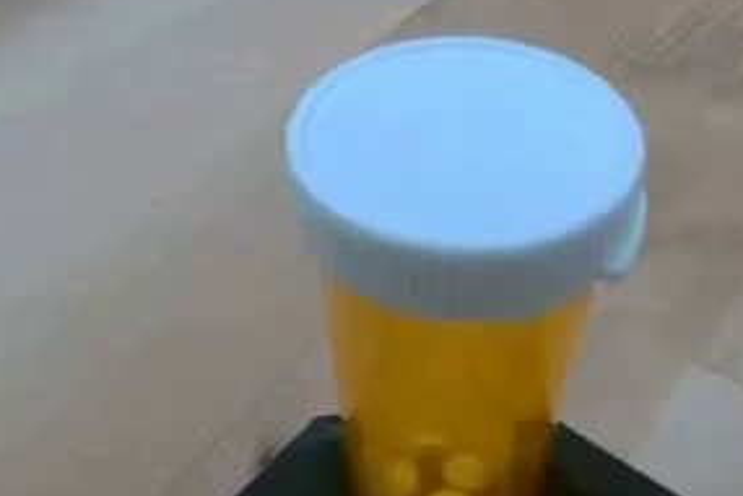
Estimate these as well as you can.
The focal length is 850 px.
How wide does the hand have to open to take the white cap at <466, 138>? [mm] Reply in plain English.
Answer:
The white cap at <466, 138> has a width of 23 millimetres.
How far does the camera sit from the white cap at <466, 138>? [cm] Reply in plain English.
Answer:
Measured from the camera, the white cap at <466, 138> is 5.7 centimetres away.
